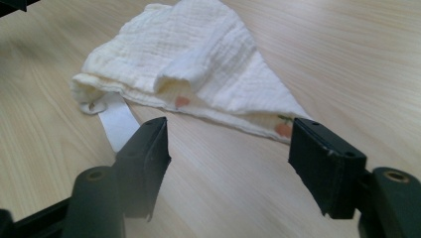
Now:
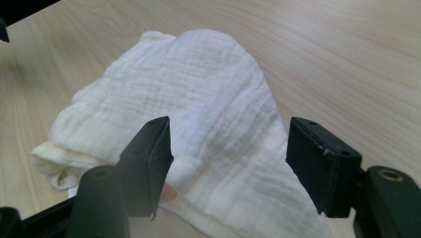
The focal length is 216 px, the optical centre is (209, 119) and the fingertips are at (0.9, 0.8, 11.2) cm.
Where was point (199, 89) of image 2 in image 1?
[198, 34]
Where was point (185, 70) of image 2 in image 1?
[186, 22]
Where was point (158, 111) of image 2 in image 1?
[168, 52]
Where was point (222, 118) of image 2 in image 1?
[219, 44]
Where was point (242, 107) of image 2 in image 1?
[232, 38]
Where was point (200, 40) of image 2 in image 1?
[195, 2]
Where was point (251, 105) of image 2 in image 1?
[238, 38]
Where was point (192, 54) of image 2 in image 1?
[190, 11]
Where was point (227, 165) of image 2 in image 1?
[224, 78]
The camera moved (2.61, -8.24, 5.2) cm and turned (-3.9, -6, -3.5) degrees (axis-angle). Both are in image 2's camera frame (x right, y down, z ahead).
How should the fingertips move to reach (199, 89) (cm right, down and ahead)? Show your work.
In image 1: (198, 34)
Lens distortion: small
Corrected for the turn = (198, 34) rotated by (3.9, 6, 3.5) degrees = (226, 17)
Parallax in y = 17 - 89 = -72 px
Pixels from centre = 17 - 119 = -102 px
Depth = (focal length * move down - pixels from centre * move ahead) / parallax = (216 * (-8.24) - (-102) * 5.2) / (-72) = (-1779.84 - (-530.4)) / (-72) = -1249.44 / (-72) = 17.4 cm
Right of the camera = (x - centre x) * depth / focal length = (199 - 209) * 17.4 / 216 = -0.8 cm
Down from the camera = (y - centre y) * depth / focal length = (89 - 119) * 17.4 / 216 = -2.4 cm
From the fingertips = (right, down, depth) - fingertips = (-0.8, -2.4, 17.4) - (0.9, 0.8, 11.2) = (-1.7, -3.2, 6.2) cm
If I closed now, would that point be between the fingertips? no
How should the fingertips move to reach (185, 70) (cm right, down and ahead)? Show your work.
In image 1: (186, 22)
Lens distortion: small
Corrected for the turn = (186, 22) rotated by (3.9, 6, 3.5) degrees = (215, 4)
Parallax in y = 4 - 70 = -66 px
Pixels from centre = 4 - 119 = -115 px
Depth = (focal length * move down - pixels from centre * move ahead) / parallax = (216 * (-8.24) - (-115) * 5.2) / (-66) = (-1779.84 - (-598)) / (-66) = -1181.84 / (-66) = 17.9 cm
Right of the camera = (x - centre x) * depth / focal length = (185 - 209) * 17.9 / 216 = -2.0 cm
Down from the camera = (y - centre y) * depth / focal length = (70 - 119) * 17.9 / 216 = -4.1 cm
From the fingertips = (right, down, depth) - fingertips = (-2.0, -4.1, 17.9) - (0.9, 0.8, 11.2) = (-2.9, -4.9, 6.7) cm
If I closed now, would that point be between the fingertips? no
